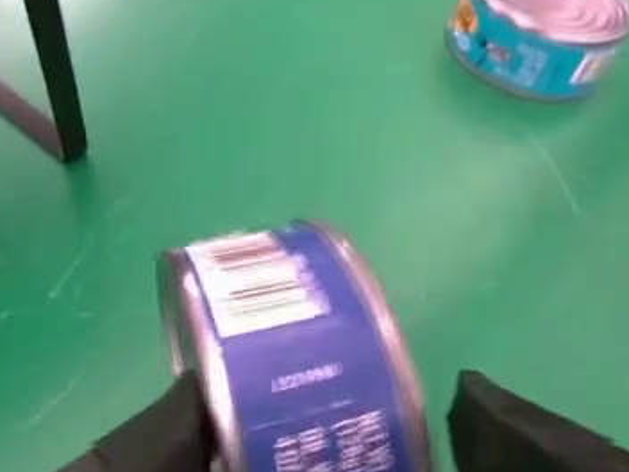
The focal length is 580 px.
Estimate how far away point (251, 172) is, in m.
0.235
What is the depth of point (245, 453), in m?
0.089
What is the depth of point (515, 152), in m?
0.266
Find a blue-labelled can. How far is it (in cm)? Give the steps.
Position in the image: (281, 329)
Edges: (219, 437), (420, 396)
Size in pixels = √((420 - 219)² + (437 - 396)²) = 205 px
True size ≈ 3.4 cm
Depth = focal length × true size / size in pixels = 580 × 3.4 / 205 = 9.6 cm
